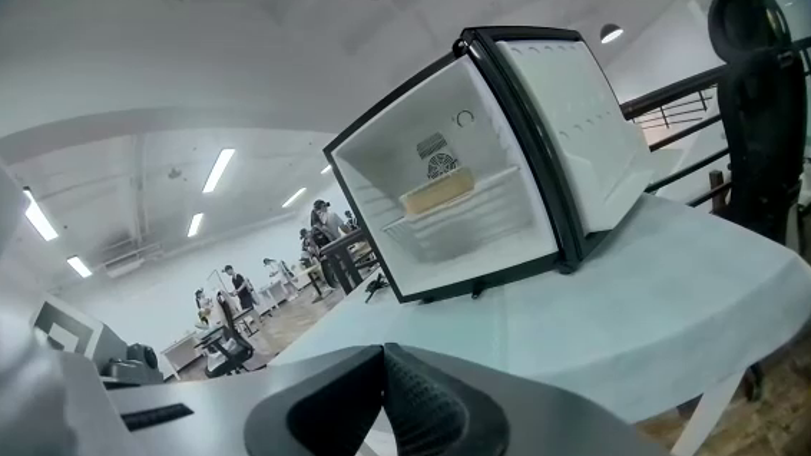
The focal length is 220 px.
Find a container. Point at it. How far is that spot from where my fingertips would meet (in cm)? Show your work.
Where the fingertips would meet: pixel (372, 338), depth ≈ 10.7 cm
Container: pixel (439, 195), depth ≈ 42.2 cm
Ahead = object depth − fingertip depth = 42.2 − 10.7 = 31.5 cm
Right of the fingertips ≈ 11.3 cm
Down from the fingertips ≈ -13.5 cm
Distance = √(ahead² + right² + down²) = √(31.5² + 11.3² + (-13.5)²) = 36.1 cm
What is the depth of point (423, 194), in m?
0.43
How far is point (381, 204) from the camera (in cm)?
60.4
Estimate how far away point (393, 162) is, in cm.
66.4
